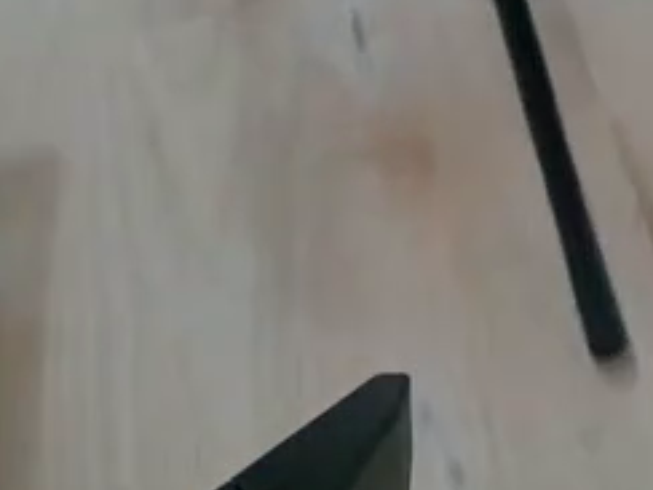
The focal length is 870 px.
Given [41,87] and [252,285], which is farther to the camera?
[41,87]

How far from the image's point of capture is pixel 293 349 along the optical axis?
0.193 m

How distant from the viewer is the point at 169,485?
7.09 inches

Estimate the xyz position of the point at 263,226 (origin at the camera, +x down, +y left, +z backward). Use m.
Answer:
(-0.004, 0.014, -0.212)

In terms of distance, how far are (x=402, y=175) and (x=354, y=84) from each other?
0.034 m

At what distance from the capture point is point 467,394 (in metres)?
0.180

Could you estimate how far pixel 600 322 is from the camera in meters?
0.182

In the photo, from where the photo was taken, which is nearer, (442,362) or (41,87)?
(442,362)

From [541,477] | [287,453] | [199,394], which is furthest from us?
[199,394]

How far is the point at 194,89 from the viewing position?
241 mm

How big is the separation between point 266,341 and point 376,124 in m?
0.066

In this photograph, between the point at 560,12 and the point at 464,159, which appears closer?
the point at 464,159

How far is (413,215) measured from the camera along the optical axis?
0.208 metres

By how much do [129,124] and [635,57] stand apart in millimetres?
136

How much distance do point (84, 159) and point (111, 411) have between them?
0.235 ft

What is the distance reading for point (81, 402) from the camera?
0.193 m

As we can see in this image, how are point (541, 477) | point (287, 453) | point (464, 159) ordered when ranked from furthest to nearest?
point (464, 159) → point (541, 477) → point (287, 453)

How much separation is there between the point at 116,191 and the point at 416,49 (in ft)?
0.286

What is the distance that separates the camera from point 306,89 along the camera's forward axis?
0.773ft

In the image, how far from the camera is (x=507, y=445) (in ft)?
0.567

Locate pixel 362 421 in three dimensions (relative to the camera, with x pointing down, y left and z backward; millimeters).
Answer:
(18, -4, -90)

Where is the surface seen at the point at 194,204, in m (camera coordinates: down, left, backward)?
(-0.010, 0.031, -0.219)

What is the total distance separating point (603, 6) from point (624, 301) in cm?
9.7
